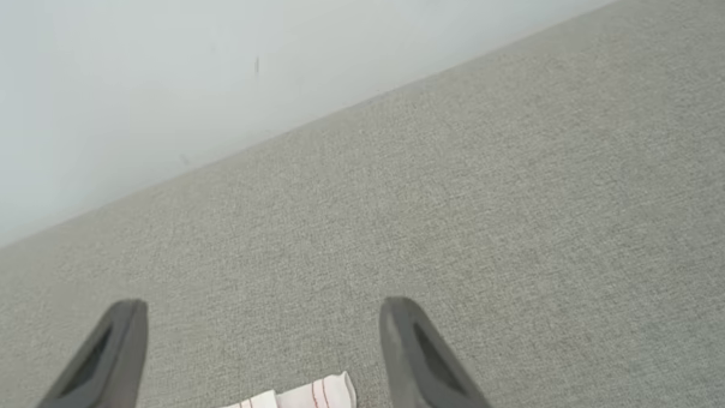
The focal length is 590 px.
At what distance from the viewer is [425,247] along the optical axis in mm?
315

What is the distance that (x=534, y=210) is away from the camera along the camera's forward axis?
0.315m

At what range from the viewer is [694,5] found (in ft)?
1.426

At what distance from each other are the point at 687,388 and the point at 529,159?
152 millimetres

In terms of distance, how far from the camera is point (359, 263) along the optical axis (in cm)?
31.9

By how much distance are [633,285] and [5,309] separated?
399 mm

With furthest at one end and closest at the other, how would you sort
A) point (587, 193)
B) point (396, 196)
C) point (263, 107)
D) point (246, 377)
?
1. point (263, 107)
2. point (396, 196)
3. point (587, 193)
4. point (246, 377)

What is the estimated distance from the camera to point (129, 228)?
17.00 inches

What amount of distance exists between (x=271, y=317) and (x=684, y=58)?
29.1 centimetres

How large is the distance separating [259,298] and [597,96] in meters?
0.233

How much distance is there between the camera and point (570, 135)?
35.3 cm

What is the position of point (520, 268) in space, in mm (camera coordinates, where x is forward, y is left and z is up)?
(289, -74, -31)

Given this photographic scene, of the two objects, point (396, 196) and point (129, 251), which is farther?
point (129, 251)

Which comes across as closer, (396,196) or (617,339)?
(617,339)

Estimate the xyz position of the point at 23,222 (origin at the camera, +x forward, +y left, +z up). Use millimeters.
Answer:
(658, 406, -21)

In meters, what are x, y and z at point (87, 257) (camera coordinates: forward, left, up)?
(0.414, 0.205, -0.039)

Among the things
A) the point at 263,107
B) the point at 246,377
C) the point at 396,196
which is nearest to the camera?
the point at 246,377

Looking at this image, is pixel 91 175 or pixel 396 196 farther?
pixel 91 175

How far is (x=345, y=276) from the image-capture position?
1.030 feet

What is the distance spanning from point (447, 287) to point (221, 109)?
400 mm

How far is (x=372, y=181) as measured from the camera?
14.64 inches

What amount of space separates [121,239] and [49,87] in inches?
9.79

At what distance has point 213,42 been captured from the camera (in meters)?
0.570
